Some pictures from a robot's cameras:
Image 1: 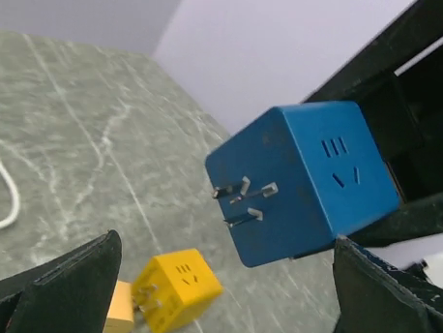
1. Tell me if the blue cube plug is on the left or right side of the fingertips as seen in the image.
Right
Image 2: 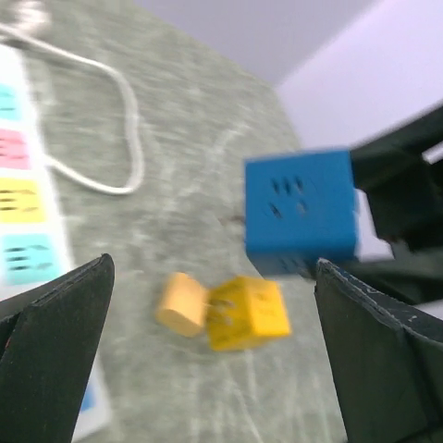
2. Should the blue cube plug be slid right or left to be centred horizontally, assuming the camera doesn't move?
Left
